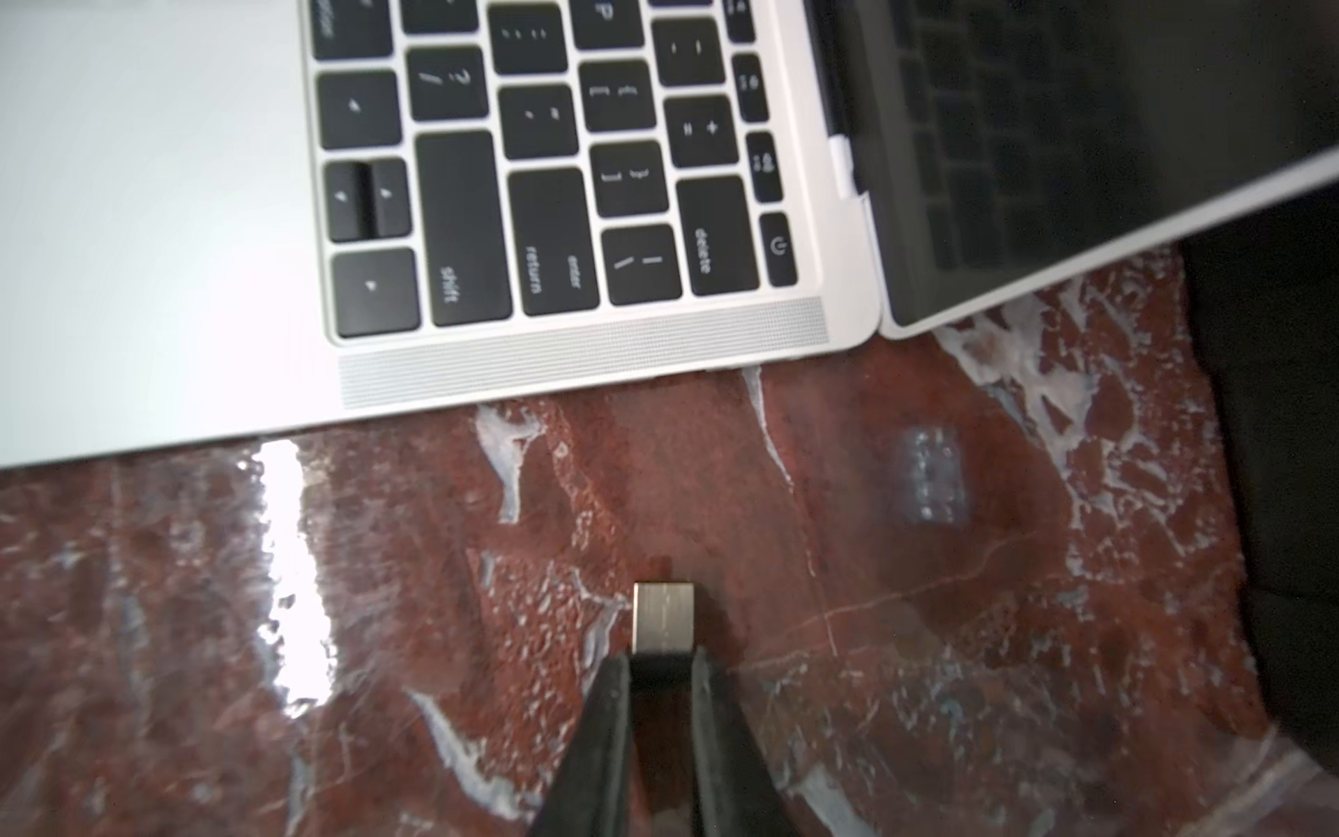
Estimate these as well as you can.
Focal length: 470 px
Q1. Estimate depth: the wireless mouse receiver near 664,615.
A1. Approx. 9.9 cm.

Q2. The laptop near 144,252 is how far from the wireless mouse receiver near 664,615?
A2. Approx. 12.3 cm.

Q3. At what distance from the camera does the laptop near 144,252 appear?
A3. Approx. 9.2 cm.

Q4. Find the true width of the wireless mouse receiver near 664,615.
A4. Approx. 1.3 cm.

